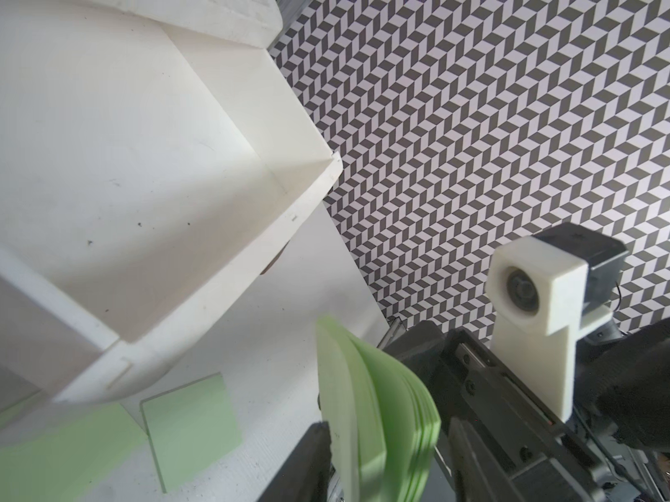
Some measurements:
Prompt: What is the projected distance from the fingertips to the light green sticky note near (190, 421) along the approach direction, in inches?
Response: 5.1 inches ahead.

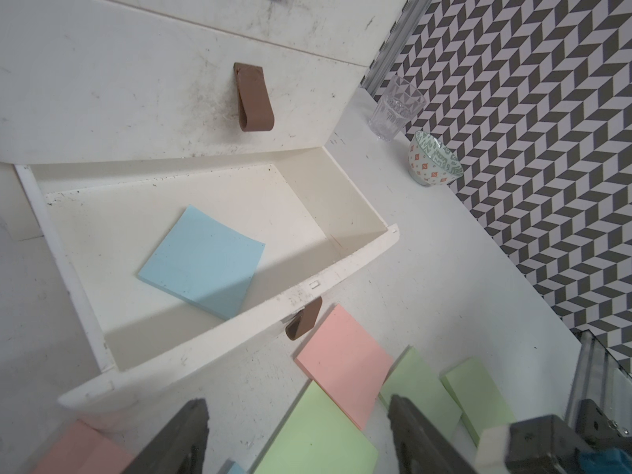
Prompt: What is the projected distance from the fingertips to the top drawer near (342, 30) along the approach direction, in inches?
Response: 6.5 inches ahead.

